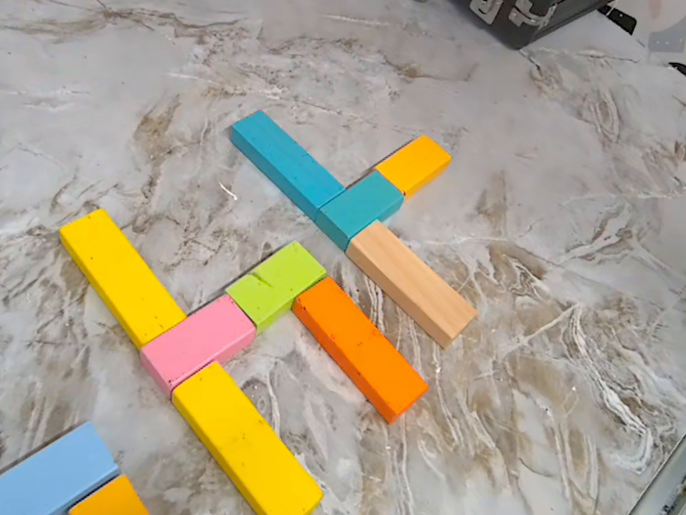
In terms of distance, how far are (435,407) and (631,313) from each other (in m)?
0.178

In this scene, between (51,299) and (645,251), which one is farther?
(645,251)

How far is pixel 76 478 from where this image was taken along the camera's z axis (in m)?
0.280

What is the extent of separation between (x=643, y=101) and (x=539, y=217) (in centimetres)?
21.3

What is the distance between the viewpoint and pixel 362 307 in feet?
1.297

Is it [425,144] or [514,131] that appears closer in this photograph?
[425,144]

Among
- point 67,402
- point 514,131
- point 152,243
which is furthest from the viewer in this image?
point 514,131

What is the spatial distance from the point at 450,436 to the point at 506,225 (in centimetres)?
17.2

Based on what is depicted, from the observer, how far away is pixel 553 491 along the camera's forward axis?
35.5cm

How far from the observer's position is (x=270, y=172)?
43.1 centimetres

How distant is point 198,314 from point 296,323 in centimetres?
6.2

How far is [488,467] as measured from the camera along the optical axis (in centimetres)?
35.4

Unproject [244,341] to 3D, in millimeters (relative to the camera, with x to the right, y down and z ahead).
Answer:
(-58, 46, 348)

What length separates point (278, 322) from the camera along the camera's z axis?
14.69 inches

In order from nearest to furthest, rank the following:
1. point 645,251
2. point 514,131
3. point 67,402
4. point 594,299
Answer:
point 67,402 < point 594,299 < point 645,251 < point 514,131

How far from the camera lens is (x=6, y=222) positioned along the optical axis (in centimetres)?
36.4

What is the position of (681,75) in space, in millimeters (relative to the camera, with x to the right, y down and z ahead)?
(340, -170, 648)

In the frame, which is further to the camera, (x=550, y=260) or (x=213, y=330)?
(x=550, y=260)

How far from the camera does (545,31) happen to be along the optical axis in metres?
0.604

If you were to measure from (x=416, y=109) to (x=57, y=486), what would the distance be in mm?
377

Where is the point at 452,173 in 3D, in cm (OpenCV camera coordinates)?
(8.4, -5.9, 48.6)

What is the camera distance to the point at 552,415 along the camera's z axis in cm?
38.4

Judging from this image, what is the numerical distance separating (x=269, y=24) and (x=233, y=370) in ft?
1.021
